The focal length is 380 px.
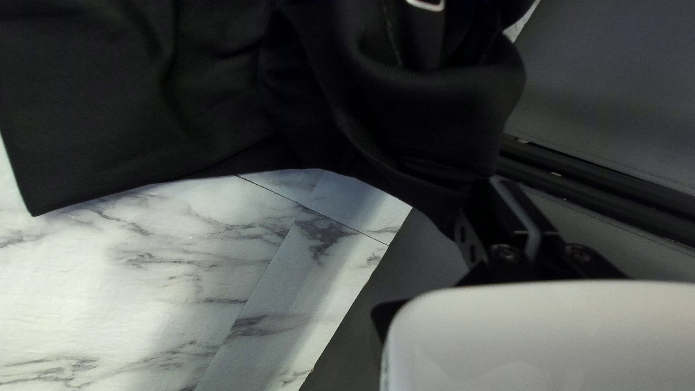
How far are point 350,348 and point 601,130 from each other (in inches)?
14.70

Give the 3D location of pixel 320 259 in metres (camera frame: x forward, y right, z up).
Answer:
(0.399, -0.017, -0.064)

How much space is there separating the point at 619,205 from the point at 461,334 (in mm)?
368

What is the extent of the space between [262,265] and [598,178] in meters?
0.333

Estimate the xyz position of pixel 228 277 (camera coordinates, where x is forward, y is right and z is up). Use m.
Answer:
(0.334, -0.094, -0.070)

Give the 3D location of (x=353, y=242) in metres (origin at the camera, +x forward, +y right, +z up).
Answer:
(0.422, 0.019, -0.049)

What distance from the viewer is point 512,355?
0.216 ft

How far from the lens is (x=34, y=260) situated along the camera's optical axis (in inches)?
9.24

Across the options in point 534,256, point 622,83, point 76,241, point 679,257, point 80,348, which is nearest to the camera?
point 534,256

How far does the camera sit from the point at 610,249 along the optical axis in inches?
13.71

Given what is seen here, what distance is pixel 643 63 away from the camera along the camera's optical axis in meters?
0.381

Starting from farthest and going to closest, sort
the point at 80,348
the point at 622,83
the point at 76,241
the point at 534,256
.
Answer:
the point at 622,83, the point at 80,348, the point at 76,241, the point at 534,256

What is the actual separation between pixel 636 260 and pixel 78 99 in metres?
0.434

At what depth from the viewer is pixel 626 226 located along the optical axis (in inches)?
13.67

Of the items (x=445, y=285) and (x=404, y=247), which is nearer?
(x=445, y=285)

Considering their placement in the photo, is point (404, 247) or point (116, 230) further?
point (404, 247)

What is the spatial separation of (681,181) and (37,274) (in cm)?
50.7

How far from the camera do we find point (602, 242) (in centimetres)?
35.4

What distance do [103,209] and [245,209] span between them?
10.3cm

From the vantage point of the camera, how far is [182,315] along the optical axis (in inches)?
12.65

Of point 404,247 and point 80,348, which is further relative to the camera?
point 404,247

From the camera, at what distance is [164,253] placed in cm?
28.7

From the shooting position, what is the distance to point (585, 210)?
37.0cm
